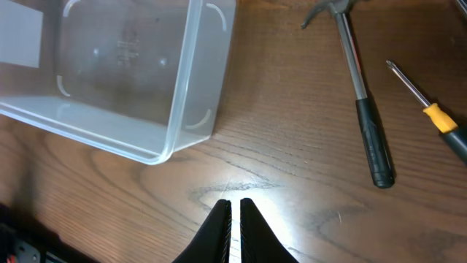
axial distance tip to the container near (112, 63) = 26.2 cm
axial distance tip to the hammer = 10.6 cm
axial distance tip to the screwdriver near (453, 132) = 9.7 cm
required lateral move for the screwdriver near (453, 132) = right
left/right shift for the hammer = 13.1 cm right
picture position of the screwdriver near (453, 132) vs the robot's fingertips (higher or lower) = higher
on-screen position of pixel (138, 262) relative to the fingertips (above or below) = below
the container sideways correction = 16.6 cm left
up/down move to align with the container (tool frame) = 2.1 cm up
